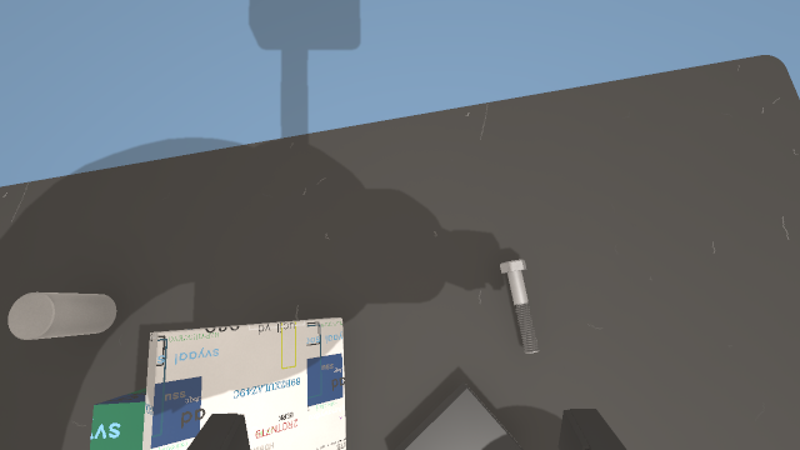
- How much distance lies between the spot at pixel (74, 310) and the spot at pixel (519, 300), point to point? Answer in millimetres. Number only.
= 229
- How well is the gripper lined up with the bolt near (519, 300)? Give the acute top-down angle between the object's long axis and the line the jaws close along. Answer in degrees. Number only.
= 82
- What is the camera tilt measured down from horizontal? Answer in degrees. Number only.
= 79
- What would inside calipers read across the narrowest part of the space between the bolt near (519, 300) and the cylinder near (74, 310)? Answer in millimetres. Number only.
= 220
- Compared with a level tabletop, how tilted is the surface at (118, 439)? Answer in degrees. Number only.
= 0
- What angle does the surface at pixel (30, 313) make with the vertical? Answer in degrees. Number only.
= 90
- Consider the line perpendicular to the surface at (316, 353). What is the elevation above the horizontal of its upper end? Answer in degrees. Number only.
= 43
